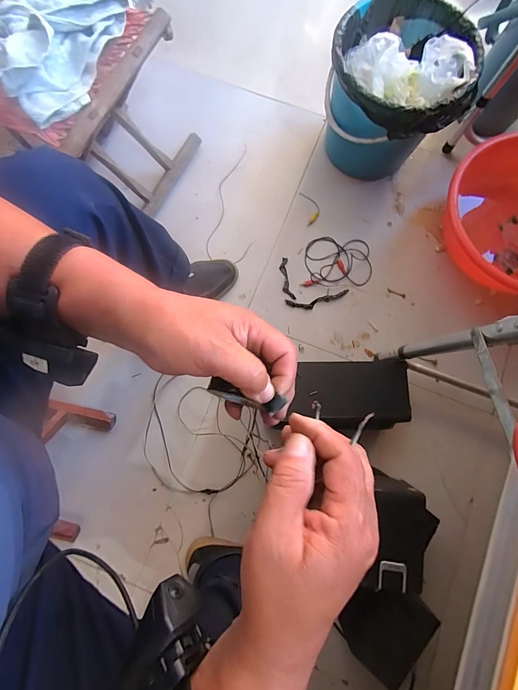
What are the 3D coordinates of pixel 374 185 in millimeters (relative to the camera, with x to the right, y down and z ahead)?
(287, -396, 798)

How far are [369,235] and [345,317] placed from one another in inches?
8.43

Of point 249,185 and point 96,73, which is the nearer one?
point 96,73

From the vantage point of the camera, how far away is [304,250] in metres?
0.80

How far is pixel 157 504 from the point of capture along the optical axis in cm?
71.7

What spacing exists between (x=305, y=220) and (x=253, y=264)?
0.559 feet

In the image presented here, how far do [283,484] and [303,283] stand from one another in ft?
2.10

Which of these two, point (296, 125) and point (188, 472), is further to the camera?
point (296, 125)

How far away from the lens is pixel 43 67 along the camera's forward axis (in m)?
0.49

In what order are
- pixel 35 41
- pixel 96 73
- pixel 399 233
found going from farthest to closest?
pixel 399 233 > pixel 96 73 > pixel 35 41

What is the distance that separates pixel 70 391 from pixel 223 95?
2.696 feet

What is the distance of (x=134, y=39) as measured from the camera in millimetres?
533

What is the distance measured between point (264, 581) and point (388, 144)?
2.432 ft

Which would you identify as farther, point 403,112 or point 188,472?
point 188,472

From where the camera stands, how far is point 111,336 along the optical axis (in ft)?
0.83

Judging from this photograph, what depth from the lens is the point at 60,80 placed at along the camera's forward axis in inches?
20.29

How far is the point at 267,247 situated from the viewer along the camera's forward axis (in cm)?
79.5

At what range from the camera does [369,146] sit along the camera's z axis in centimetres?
65.6

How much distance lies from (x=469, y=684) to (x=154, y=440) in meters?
0.63

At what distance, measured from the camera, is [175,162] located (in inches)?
31.31

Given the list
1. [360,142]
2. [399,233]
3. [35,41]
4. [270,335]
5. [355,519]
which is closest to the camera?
[355,519]

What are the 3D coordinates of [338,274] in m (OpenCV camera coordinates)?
(0.191, -0.172, 0.786)

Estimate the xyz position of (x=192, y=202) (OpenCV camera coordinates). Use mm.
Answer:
(-167, -358, 808)
